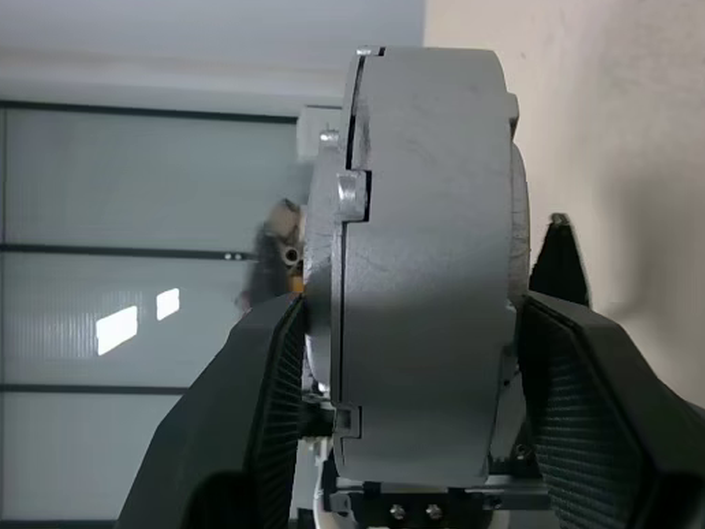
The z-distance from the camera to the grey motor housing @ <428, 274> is 84 millimetres.
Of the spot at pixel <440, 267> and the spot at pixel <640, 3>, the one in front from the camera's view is the spot at pixel <440, 267>.
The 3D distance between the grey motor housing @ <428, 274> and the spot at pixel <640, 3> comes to 194 millimetres.
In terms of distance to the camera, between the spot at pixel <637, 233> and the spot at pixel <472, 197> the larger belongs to the spot at pixel <637, 233>.
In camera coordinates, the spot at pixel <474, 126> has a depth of 90 millimetres.
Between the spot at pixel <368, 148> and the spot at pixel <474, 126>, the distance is 18 millimetres.
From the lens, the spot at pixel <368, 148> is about 90 millimetres away.
